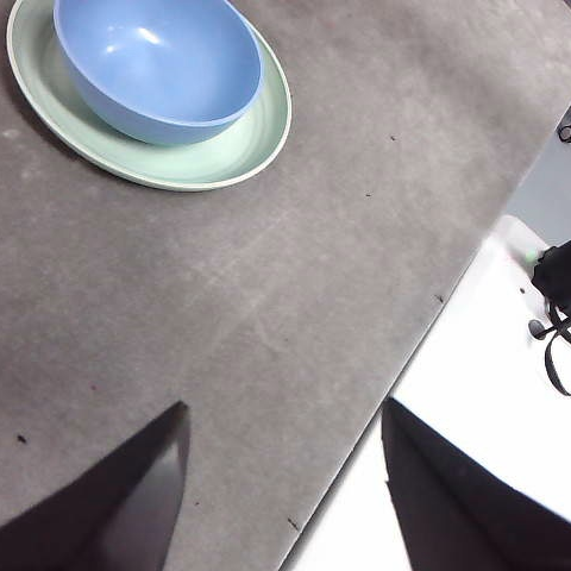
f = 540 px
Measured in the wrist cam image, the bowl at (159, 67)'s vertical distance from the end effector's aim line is 8.3 centimetres up.
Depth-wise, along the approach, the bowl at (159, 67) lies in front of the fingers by 33.6 centimetres.
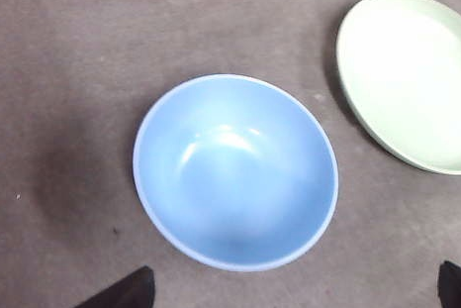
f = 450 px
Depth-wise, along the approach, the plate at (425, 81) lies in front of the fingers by 35.4 centimetres.
